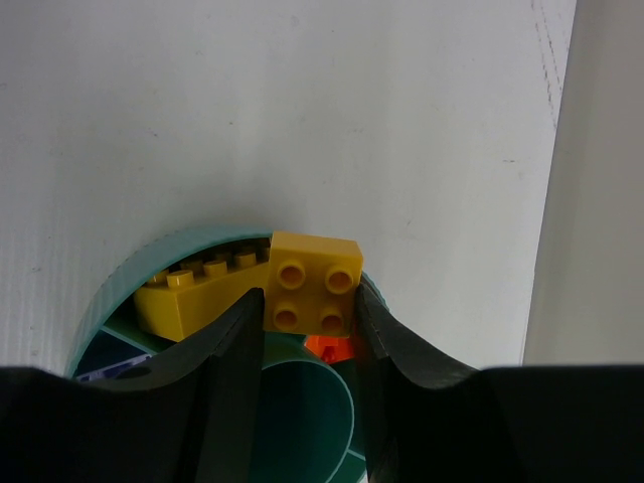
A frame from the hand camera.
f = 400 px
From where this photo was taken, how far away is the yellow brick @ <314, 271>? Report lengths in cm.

13.3 cm

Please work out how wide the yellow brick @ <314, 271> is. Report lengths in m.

0.030 m

